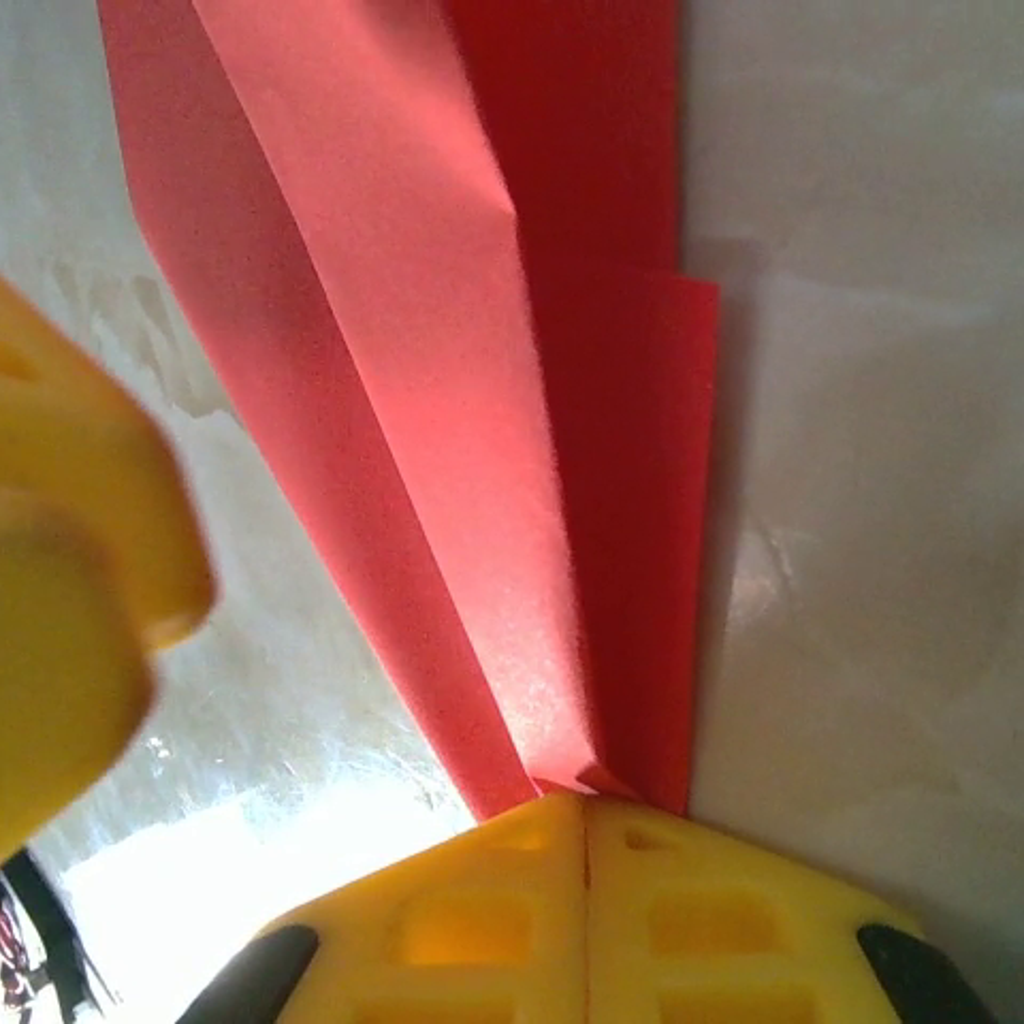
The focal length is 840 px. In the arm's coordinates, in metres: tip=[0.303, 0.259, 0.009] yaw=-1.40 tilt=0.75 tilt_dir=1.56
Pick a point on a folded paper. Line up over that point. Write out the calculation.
Folded paper: at (545, 427)
Where the gripper would land: (598, 832)
Offset right in the picture ≈ 0.000 m
Offset up in the picture ≈ 0.047 m
Picture right, in the arm's axes = (cos(yaw), sin(yaw)) = (cos(-1.40), sin(-1.40)) = (0.170, -0.985)
Picture up, in the arm's axes = (-sin(yaw), cos(yaw)) = (0.985, 0.170)
Move = offset right × picture right + offset up × picture up = 0.000 × (0.170, -0.985) + 0.047 × (0.985, 0.170) = (0.046, 0.008) m
Target = tip + move = (0.303, 0.259) + (0.046, 0.008) = (0.349, 0.267) m
Distance to move = √(0.046² + 0.008²) = 0.047 m
Lined up already (within 0.02 m)? 0.047 ≥ 0.02, so no
